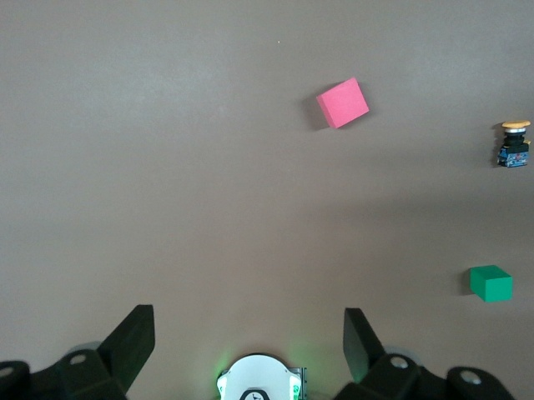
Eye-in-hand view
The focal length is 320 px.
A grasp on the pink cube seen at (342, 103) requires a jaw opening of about 64 mm.
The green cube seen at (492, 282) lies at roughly 602 mm from the camera.
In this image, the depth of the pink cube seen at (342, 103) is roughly 516 mm.
